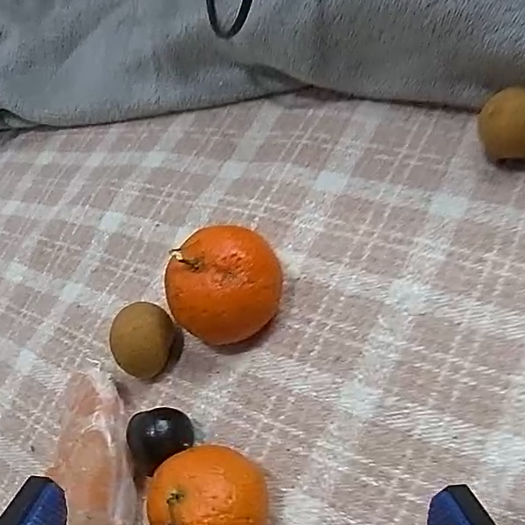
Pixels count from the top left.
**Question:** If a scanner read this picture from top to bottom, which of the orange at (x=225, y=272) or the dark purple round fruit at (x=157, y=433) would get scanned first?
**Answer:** The orange.

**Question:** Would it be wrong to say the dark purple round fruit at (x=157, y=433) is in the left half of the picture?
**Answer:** No.

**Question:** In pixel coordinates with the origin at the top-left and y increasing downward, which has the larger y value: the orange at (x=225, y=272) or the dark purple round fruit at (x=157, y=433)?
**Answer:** The dark purple round fruit.

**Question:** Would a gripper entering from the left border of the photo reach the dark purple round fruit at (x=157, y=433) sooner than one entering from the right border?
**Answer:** Yes.

